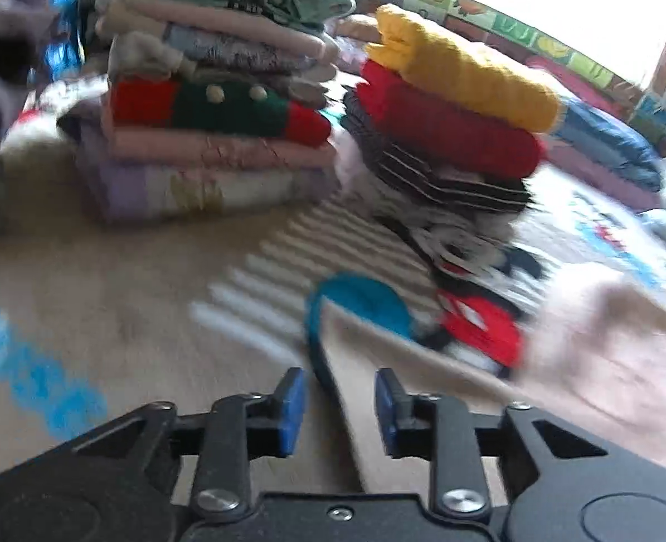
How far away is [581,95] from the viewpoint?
3.959ft

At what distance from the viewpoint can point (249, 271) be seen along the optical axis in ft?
0.937

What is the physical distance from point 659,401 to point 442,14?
1.540m

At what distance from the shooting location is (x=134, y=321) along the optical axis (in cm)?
21.8

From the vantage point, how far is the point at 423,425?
0.095m

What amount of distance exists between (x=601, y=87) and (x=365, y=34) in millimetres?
940

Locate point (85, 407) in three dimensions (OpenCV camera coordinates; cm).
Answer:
(-11.9, 6.4, 16.6)

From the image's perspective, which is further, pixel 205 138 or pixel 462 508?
pixel 205 138

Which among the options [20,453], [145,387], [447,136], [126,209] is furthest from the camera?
[447,136]

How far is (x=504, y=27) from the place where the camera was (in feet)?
4.254

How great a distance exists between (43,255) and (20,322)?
6.2 cm

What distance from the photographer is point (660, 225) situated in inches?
33.73

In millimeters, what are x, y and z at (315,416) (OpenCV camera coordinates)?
(-9, 75, 206)

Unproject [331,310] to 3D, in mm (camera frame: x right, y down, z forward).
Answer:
(-1, 24, 252)

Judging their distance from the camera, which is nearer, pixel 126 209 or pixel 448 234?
pixel 126 209

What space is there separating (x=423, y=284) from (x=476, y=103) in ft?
0.600

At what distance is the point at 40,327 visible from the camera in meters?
0.190

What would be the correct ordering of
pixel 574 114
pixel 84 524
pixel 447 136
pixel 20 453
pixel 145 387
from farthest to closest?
pixel 574 114
pixel 447 136
pixel 145 387
pixel 20 453
pixel 84 524

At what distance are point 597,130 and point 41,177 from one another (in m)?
1.325

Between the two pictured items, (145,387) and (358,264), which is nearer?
(145,387)

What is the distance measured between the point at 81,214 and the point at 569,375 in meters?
0.392

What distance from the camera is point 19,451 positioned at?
0.440 feet

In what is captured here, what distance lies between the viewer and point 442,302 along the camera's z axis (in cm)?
32.2
